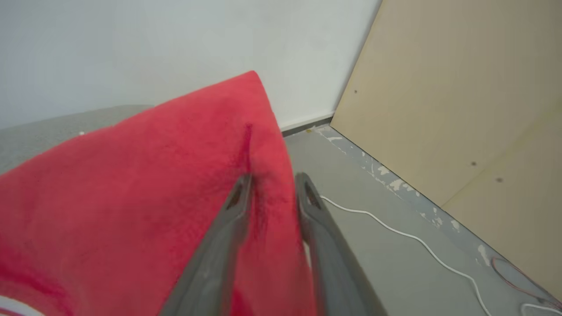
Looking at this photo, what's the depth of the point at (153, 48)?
17.7 inches
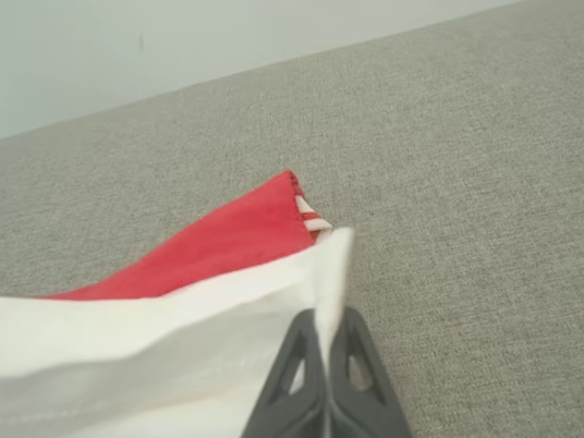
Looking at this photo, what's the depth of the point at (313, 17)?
22.2 inches
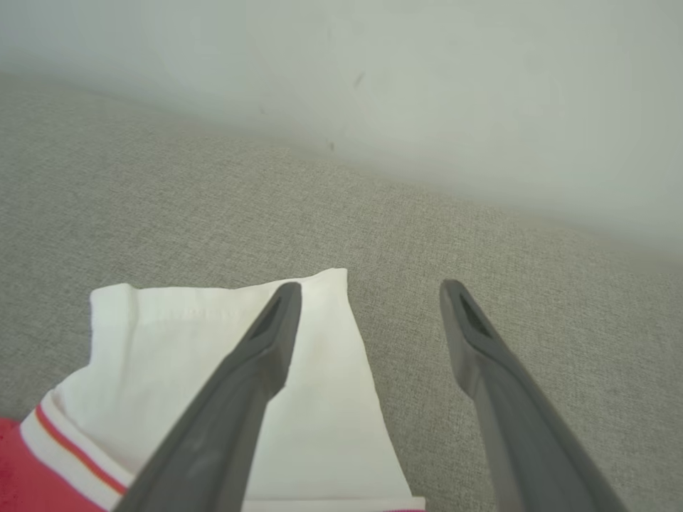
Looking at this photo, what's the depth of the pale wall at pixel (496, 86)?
13.0 inches
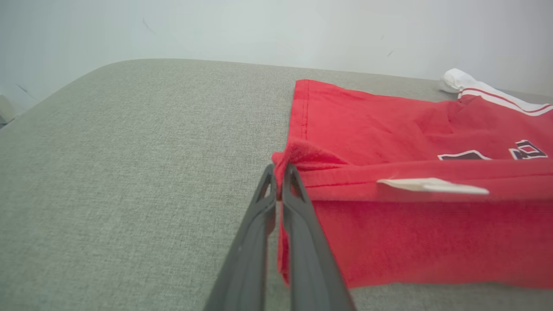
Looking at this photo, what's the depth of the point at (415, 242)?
5.2 inches
